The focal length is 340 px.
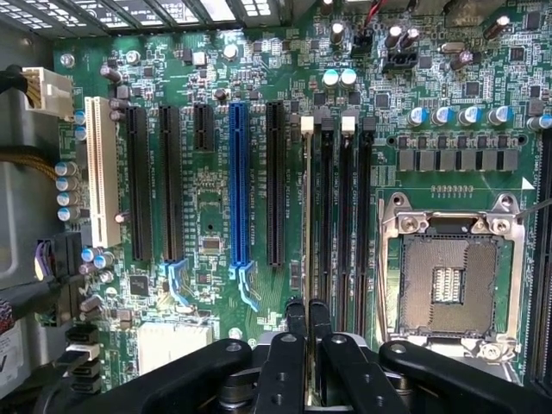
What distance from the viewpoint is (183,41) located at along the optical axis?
19.3cm

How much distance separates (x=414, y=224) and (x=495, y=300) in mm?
62

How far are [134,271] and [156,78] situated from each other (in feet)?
0.384

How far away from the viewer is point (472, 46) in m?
0.175

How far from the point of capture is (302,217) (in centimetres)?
19.4

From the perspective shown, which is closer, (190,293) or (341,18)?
(341,18)

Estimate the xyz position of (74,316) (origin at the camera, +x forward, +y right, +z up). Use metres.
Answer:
(0.207, -0.124, -0.065)

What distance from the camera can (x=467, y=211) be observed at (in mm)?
182

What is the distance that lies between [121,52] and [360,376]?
20.8 cm

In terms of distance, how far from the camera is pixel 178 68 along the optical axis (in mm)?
194

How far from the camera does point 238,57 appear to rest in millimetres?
190

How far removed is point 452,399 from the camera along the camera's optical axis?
0.086 meters

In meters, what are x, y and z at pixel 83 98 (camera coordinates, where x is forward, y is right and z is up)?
(0.202, -0.116, 0.067)

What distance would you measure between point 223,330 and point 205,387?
0.120 metres

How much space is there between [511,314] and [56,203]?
275mm

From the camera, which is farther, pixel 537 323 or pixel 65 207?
pixel 65 207

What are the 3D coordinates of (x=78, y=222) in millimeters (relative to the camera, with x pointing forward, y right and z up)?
(211, -124, -8)

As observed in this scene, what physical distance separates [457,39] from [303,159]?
3.99 inches

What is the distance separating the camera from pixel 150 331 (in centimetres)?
20.3

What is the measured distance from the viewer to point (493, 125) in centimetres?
17.7

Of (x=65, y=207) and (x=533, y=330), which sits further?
(x=65, y=207)
